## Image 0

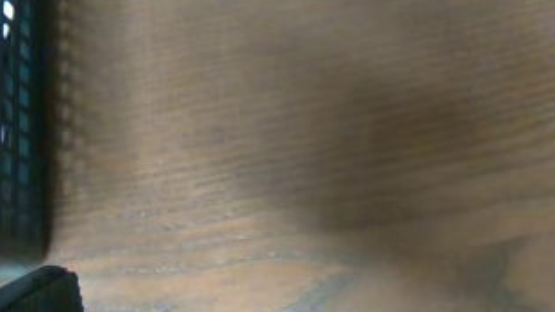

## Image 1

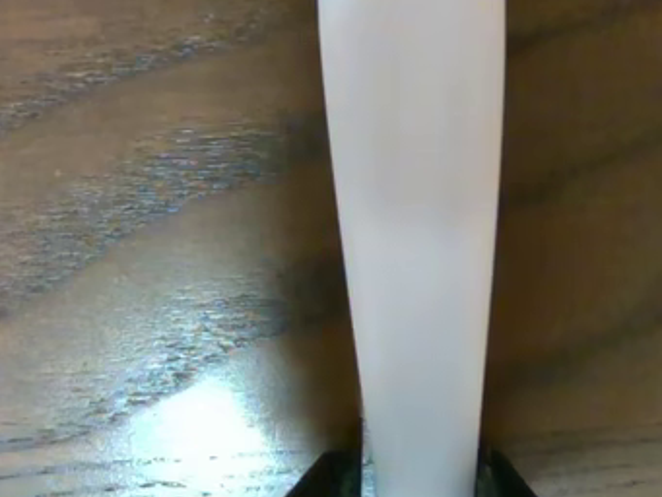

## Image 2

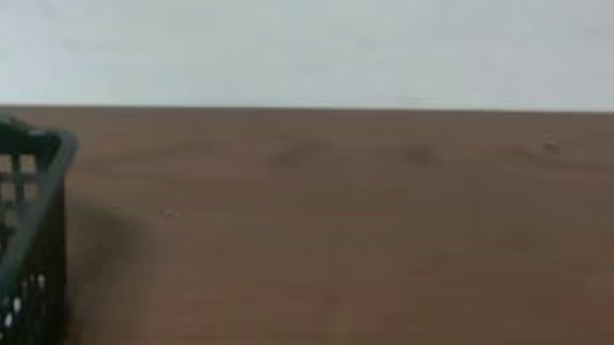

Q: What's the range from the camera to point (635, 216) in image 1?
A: ~8.1 cm.
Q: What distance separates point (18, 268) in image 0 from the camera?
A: ~26.5 cm.
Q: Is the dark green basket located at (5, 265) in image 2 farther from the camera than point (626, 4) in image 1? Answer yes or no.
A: Yes.
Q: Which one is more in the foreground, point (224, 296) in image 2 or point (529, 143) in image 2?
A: Point (224, 296) in image 2.
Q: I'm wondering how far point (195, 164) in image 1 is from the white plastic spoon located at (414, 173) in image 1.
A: ~3.0 cm.
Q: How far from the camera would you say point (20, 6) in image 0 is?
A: ~28.7 cm.
